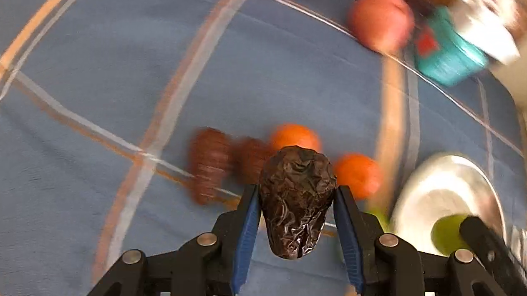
Could you figure out which of the dark wrinkled date seen at (x=298, y=181) and the blue cloth seen at (x=75, y=153) is farther away? Use a full sentence.
Answer:
Comparing how far the dark wrinkled date seen at (x=298, y=181) and the blue cloth seen at (x=75, y=153) are from the camera, the farther is the blue cloth.
Width of the dark wrinkled date seen at (x=298, y=181) please. Use a full sentence.
Answer:
Width-wise, the dark wrinkled date seen at (x=298, y=181) comes in at 3.1 cm.
what depth is the dark brown fruit seen at (x=210, y=154) at
Use a full sentence.
Answer:
The camera sees the dark brown fruit seen at (x=210, y=154) at a depth of 17.0 cm.
